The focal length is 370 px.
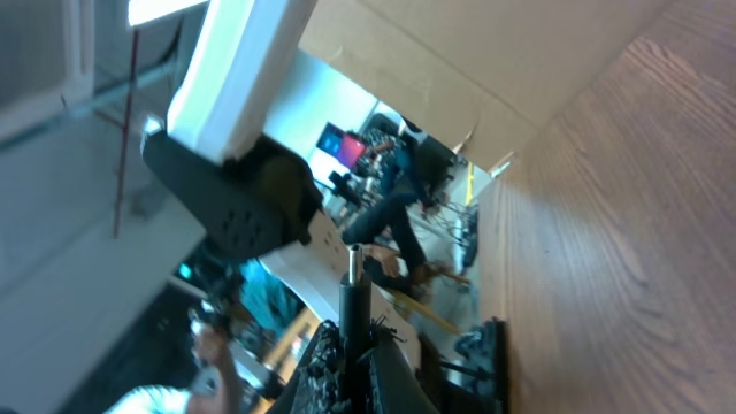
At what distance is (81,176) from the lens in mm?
3435

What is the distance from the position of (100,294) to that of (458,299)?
358.1 cm

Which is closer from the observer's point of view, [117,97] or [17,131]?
[17,131]

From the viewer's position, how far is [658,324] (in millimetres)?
346

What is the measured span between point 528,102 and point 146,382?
14.760 ft

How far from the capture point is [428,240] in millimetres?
3190

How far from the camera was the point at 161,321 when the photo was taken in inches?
163.02

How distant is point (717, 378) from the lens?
286 millimetres

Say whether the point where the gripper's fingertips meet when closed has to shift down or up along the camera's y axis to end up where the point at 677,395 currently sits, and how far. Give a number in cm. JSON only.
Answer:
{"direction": "down", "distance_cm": 12.0}

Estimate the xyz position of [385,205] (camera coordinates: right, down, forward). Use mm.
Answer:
(137, 0, 2455)

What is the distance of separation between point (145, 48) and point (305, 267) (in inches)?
143.92

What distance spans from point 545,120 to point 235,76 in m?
0.696

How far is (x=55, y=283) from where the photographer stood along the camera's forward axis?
340.9cm

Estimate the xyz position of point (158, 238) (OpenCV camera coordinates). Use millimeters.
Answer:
(-2426, 392, 4357)

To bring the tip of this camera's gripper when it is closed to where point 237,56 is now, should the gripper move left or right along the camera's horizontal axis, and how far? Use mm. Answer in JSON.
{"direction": "left", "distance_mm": 83}

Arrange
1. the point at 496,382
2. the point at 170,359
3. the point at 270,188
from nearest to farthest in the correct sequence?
the point at 270,188 → the point at 496,382 → the point at 170,359

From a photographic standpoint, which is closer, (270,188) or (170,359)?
(270,188)

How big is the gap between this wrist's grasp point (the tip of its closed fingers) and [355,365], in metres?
0.017

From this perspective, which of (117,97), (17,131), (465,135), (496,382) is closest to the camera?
(496,382)

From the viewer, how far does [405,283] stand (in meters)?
2.156

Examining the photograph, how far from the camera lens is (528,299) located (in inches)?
20.75

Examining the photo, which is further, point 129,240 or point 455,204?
point 129,240

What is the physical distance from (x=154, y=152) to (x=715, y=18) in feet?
2.307

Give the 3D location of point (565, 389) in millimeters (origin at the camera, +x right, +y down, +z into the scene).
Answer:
(214, 197, 395)

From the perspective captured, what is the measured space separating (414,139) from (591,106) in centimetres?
280.4

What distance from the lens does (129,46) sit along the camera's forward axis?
3060mm

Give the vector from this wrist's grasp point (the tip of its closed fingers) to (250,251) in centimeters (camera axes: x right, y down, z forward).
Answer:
(-8.9, 0.1, 19.4)
